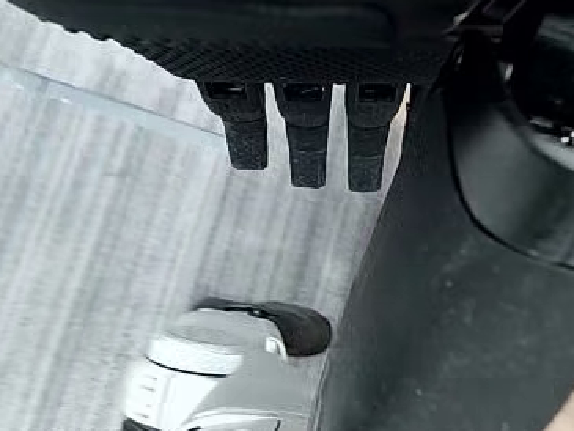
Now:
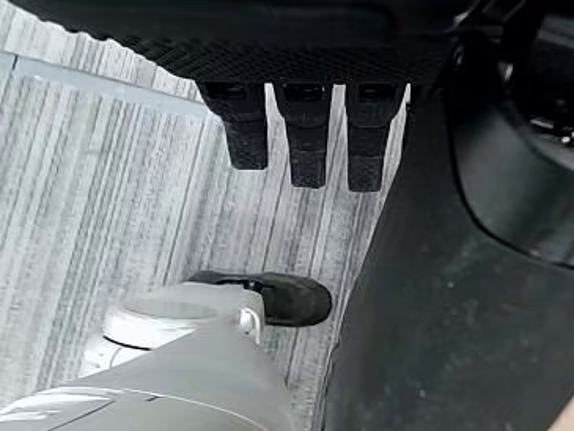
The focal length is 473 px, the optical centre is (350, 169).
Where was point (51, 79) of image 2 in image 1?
[77, 103]
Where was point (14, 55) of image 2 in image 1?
[44, 78]
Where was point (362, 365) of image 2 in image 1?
on the gripper
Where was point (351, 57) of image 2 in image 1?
on the gripper
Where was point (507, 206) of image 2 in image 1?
on the gripper
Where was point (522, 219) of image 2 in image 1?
on the gripper
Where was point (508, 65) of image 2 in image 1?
on the gripper
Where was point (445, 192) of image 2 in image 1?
on the gripper
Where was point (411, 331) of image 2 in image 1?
on the gripper
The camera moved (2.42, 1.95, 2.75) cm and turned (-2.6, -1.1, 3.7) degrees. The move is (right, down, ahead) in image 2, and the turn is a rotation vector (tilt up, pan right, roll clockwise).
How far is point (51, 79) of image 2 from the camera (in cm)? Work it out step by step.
Match in image 1: (77, 103)
Lens distortion: small
Without the rotation = (77, 103) rotated by (2.6, 1.1, -3.7) degrees = (83, 99)
Parallax in x = 83 − 51 = 32 px
Pixels from centre = 83 − 350 = -267 px
Depth = (focal length × move right − pixels from centre × move ahead) ÷ parallax = (473 × 2.42 − (-267) × 2.75) ÷ 32 = (1144.66 − (-734.25)) ÷ 32 = 1878.91 ÷ 32 = 58.7 cm
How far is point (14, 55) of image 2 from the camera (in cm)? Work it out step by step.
Match in image 1: (44, 78)
Lens distortion: small
Without the rotation = (44, 78) rotated by (2.6, 1.1, -3.7) degrees = (48, 76)
Parallax in x = 48 − 14 = 34 px
Pixels from centre = 48 − 350 = -302 px
Depth = (focal length × move right − pixels from centre × move ahead) ÷ parallax = (473 × 2.42 − (-302) × 2.75) ÷ 34 = (1144.66 − (-830.5)) ÷ 34 = 1975.16 ÷ 34 = 58.1 cm
